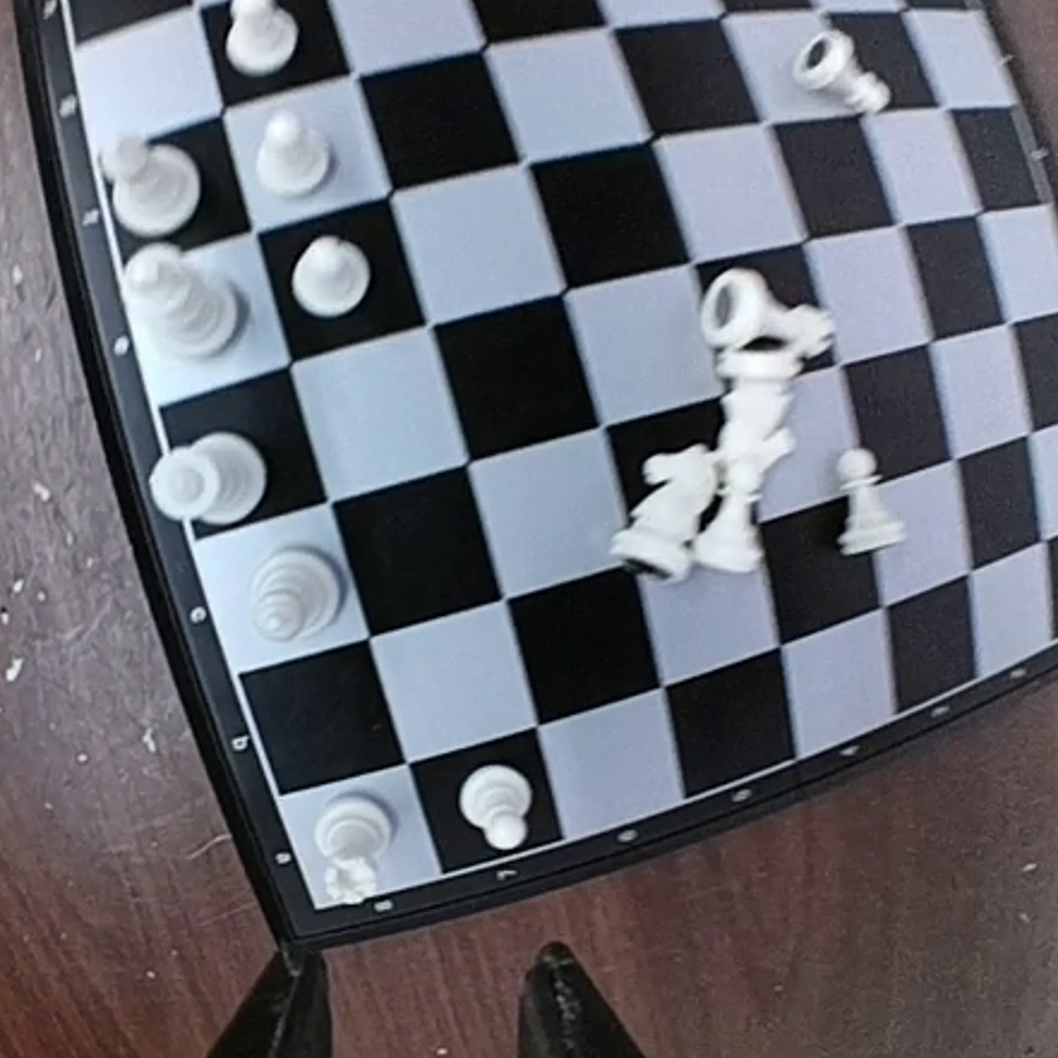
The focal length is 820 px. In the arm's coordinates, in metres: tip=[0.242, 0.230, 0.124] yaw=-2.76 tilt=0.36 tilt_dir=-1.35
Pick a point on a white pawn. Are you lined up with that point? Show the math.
White pawn: pixel (262, 34)
Spot straight below the gripper: (398, 755)
Offset right in the image ≈ -0.028 m
Offset up in the image ≈ 0.166 m
Image right, in the arm's axes = (cos(yaw), sin(yaw)) = (cos(-2.76), sin(-2.76)) = (-0.928, -0.372)
Image up, in the arm's axes = (-sin(yaw), cos(yaw)) = (0.372, -0.928)
Move = offset right * image right + offset up * image up = -0.028 * (-0.928, -0.372) + 0.166 * (0.372, -0.928) = (0.088, -0.144) m
Goal = tip + move = (0.242, 0.230) + (0.088, -0.144) = (0.330, 0.086) m
Distance to move = sqrt(0.088^2 + (-0.144)^2) = 0.169 m
Lined up (within 0.02 m)? 0.169 >= 0.02, so no
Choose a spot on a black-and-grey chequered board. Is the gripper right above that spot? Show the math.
Black-and-grey chequered board: pixel (567, 147)
Spot straight below the gripper: (398, 755)
Offset right in the image ≈ 0.041 m
Offset up in the image ≈ 0.141 m
Image right, in the arm's axes = (cos(yaw), sin(yaw)) = (cos(-2.76), sin(-2.76)) = (-0.928, -0.372)
Image up, in the arm's axes = (-sin(yaw), cos(yaw)) = (0.372, -0.928)
Move = offset right * image right + offset up * image up = 0.041 * (-0.928, -0.372) + 0.141 * (0.372, -0.928) = (0.014, -0.146) m
Goal = tip + move = (0.242, 0.230) + (0.014, -0.146) = (0.256, 0.084) m
Distance to move = sqrt(0.014^2 + (-0.146)^2) = 0.147 m
Lined up (within 0.02 m)? 0.147 >= 0.02, so no
